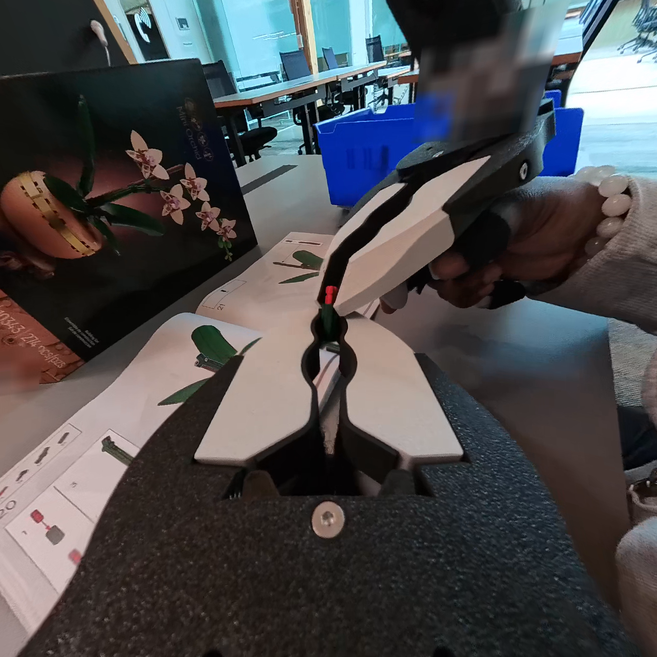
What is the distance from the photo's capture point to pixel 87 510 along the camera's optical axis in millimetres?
161

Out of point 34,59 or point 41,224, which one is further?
point 34,59

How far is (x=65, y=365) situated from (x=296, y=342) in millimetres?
262

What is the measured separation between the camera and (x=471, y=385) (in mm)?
188

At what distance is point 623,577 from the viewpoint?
0.376 ft

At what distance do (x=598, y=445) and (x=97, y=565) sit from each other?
217mm

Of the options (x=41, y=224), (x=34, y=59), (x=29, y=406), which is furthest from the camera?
(x=34, y=59)

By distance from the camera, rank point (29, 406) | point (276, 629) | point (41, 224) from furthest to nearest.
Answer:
point (29, 406)
point (41, 224)
point (276, 629)

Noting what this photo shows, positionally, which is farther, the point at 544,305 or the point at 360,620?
the point at 544,305

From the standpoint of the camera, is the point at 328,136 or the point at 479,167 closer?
the point at 479,167

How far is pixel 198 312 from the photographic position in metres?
0.285

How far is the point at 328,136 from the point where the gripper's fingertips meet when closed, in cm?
31.5

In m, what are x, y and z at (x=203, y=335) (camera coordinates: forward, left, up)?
(0.243, 0.110, -0.006)

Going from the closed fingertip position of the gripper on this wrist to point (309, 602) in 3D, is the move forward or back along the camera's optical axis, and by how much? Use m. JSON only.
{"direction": "back", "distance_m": 0.103}

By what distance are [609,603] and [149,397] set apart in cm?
27.7

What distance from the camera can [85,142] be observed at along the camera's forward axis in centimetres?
21.0

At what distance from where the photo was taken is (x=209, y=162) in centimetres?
29.4

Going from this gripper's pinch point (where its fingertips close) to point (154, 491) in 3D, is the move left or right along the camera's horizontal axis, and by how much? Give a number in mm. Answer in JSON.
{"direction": "left", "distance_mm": 37}

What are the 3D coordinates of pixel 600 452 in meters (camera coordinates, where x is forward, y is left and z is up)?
(0.149, -0.147, -0.067)

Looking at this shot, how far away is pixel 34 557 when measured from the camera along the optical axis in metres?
0.147

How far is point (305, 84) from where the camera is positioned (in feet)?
7.243

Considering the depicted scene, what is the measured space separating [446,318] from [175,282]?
0.924ft

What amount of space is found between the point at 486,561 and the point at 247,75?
20.701ft

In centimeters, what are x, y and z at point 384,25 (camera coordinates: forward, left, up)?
(494.7, -99.8, 543.8)

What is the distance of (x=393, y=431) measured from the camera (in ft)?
0.228

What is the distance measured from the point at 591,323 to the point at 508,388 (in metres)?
0.099

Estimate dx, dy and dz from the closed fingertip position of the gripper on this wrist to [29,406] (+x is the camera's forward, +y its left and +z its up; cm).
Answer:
(8.1, 24.4, -7.2)
